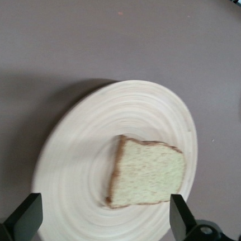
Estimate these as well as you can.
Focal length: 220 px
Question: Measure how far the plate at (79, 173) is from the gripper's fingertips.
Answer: Approx. 15.7 cm.

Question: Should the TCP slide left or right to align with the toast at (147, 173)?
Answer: Right.

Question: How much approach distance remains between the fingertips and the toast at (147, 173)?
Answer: Approx. 20.0 cm.

